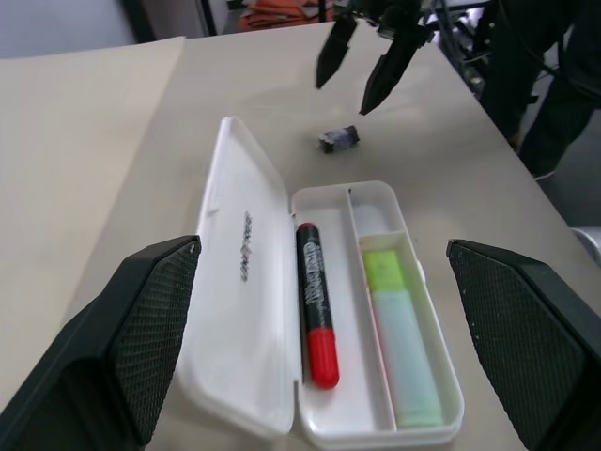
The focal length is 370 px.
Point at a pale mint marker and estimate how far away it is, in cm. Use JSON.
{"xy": [416, 401], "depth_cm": 19.6}
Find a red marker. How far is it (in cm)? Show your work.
Position in the image: (312, 276)
Endpoints: (303, 307), (328, 304)
Apparent size = sqrt((328 - 303)**2 + (307 - 304)**2) = 25 px
Physical size ~ 1.6 cm
Distance from the camera = focal length * physical size / apparent size = 370 * 1.6 / 25 = 23.7 cm
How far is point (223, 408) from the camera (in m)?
0.140
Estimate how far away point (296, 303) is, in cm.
23.2
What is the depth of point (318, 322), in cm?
22.0
